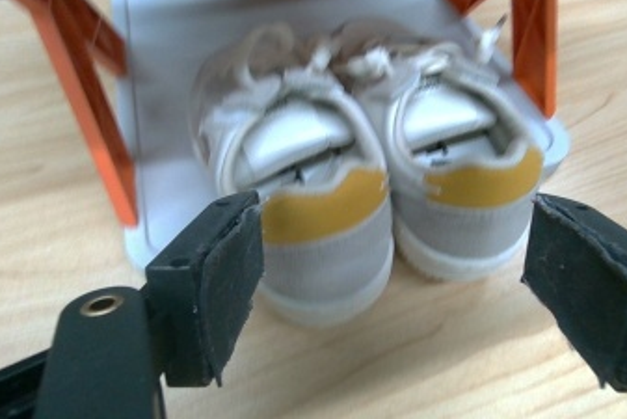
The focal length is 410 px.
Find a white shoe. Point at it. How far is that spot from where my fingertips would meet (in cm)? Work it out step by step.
Where the fingertips would meet: pixel (389, 222), depth ≈ 11.4 cm
White shoe: pixel (285, 140), depth ≈ 15.6 cm
Forward = object depth - fingertip depth = 15.6 - 11.4 = 4.2 cm
Right of the fingertips ≈ -3.7 cm
Down from the fingertips ≈ -2.9 cm
Distance = sqrt(forward^2 + right^2 + down^2) = sqrt(4.2^2 + (-3.7)^2 + (-2.9)^2) = 6.3 cm
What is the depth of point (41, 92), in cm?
24.9
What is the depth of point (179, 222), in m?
0.20
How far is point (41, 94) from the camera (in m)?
0.25
